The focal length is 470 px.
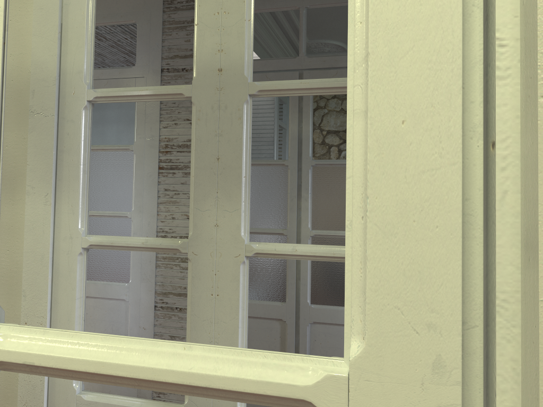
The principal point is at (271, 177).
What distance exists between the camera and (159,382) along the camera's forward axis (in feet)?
1.26

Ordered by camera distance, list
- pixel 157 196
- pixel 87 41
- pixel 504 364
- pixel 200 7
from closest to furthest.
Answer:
1. pixel 504 364
2. pixel 200 7
3. pixel 87 41
4. pixel 157 196

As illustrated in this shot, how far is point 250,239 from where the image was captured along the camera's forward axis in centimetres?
284

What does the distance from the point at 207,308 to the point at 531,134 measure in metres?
1.11

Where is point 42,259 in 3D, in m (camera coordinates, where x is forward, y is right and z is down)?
(1.40, -0.68, 0.25)

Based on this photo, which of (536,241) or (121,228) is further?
(121,228)

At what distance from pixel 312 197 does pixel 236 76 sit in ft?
5.12

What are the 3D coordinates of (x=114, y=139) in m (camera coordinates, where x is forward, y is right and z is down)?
(3.10, -1.04, -0.25)

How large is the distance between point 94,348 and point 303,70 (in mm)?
2560

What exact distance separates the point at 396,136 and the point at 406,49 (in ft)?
0.21

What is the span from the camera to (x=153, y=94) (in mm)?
1346

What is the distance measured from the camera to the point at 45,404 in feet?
4.54

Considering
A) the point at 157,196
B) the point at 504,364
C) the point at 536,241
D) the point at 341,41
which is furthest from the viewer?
the point at 157,196

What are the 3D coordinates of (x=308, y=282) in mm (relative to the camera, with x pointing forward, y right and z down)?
(2731, 214, 614)

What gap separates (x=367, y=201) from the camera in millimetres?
343

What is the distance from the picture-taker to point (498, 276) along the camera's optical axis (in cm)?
32

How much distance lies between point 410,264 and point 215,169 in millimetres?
991

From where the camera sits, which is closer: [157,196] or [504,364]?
[504,364]

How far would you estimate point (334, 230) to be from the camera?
271 centimetres

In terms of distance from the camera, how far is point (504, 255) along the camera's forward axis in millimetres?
319

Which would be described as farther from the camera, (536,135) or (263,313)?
(263,313)

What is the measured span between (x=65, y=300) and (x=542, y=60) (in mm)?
1416

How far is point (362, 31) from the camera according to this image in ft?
1.17
